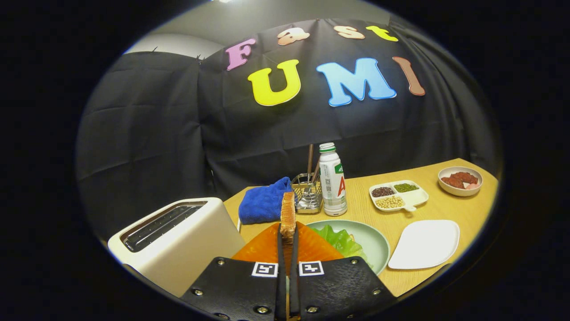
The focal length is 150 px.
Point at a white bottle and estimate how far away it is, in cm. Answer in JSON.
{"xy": [332, 181], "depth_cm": 33.0}
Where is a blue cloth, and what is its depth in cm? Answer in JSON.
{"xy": [263, 203], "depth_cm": 40.9}
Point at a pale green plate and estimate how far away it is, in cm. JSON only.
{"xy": [376, 243], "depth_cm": 18.5}
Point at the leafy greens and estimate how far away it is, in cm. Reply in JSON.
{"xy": [339, 240], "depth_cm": 22.0}
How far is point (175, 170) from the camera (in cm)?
71.0
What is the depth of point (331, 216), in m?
0.361
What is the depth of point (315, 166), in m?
0.722
